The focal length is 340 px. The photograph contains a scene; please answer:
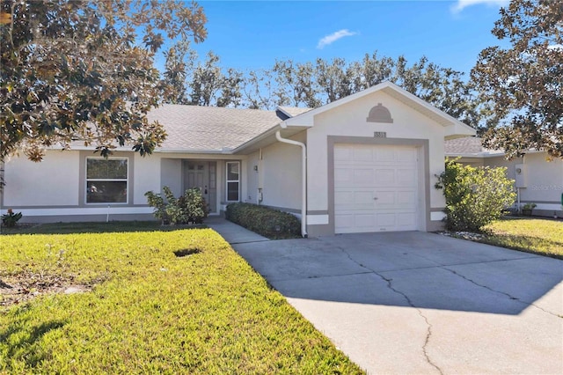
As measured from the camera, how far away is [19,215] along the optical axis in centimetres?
1131

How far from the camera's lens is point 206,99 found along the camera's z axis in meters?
33.4

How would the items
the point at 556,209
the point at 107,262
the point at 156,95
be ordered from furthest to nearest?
the point at 556,209 → the point at 107,262 → the point at 156,95

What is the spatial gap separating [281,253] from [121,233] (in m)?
4.91

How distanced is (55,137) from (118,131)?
1487 millimetres

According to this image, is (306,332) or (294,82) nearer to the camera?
(306,332)

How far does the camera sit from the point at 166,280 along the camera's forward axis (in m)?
5.18

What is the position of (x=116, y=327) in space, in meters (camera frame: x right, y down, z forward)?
(-1.69, 1.44, 3.53)

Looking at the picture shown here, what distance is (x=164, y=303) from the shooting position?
421 cm

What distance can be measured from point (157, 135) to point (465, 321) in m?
5.02

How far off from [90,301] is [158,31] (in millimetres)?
3774

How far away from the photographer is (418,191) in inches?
397

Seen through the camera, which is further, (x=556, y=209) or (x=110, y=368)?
(x=556, y=209)

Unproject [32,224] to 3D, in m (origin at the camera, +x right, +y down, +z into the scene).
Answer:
(-8.51, 1.25, 11.80)

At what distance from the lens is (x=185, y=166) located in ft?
47.1

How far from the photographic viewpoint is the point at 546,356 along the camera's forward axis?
303 cm

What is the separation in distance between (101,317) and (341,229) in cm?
670

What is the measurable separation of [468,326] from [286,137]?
729 cm

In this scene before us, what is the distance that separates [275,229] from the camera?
9.38m

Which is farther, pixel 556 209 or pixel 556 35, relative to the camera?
pixel 556 209

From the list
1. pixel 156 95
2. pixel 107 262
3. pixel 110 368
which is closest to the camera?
pixel 110 368

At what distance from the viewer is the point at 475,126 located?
1198 inches

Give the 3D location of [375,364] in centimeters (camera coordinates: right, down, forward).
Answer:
(80, 151, 294)
